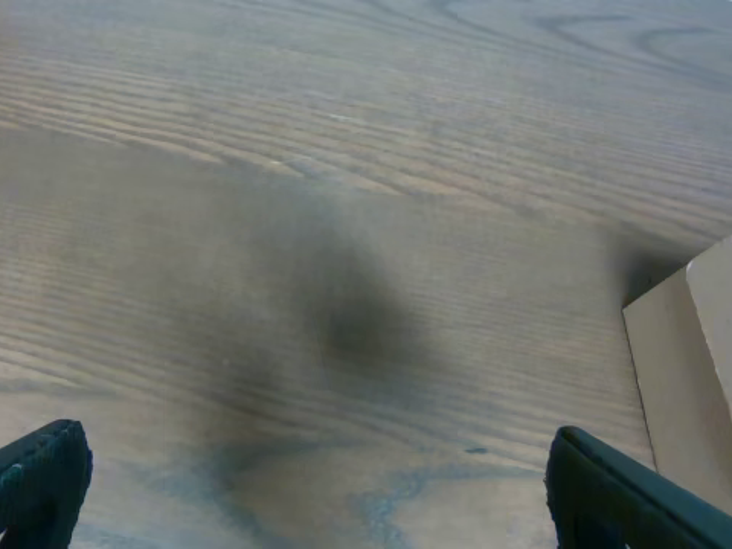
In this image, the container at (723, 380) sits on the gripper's right.
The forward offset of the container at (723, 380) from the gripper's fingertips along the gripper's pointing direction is 0.13 metres.
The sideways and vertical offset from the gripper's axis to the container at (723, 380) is 0.20 metres right and 0.08 metres down.
